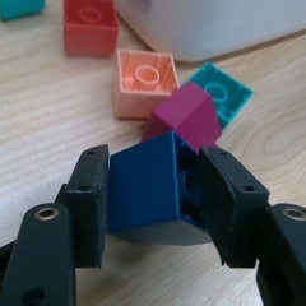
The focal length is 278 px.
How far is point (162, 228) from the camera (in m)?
0.084
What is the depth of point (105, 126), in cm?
15.1
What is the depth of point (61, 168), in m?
0.134
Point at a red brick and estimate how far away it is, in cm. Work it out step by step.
Position in the image: (91, 26)
Edge pixels: (64, 28), (118, 28)
Apparent size = 118 − 64 = 54 px
Actual size ≈ 3.0 cm
Distance = focal length × actual size ÷ apparent size = 278 × 3.0 ÷ 54 = 15.4 cm
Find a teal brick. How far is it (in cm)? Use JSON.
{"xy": [222, 93], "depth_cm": 15.2}
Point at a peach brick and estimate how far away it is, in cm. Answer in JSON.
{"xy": [145, 83], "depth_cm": 14.2}
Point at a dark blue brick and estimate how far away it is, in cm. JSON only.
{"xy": [145, 187], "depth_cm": 8.7}
